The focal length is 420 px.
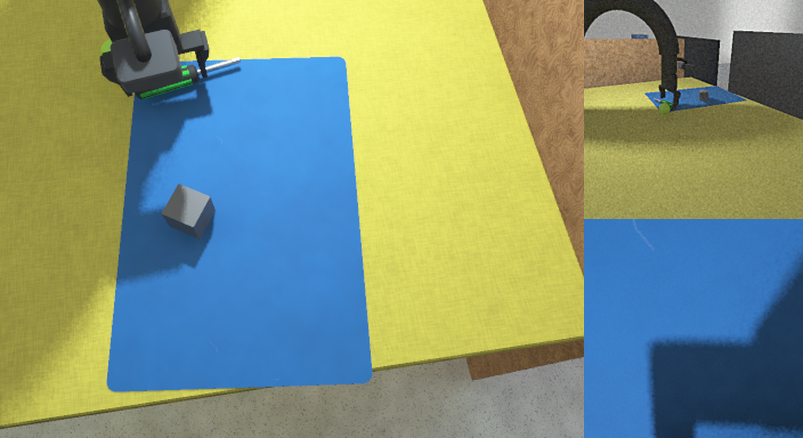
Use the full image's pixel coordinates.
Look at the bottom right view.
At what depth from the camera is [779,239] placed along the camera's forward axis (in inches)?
5.06

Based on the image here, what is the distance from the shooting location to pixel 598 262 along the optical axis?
142 mm

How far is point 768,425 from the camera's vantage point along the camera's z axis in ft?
0.459

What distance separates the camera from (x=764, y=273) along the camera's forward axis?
13.1 cm
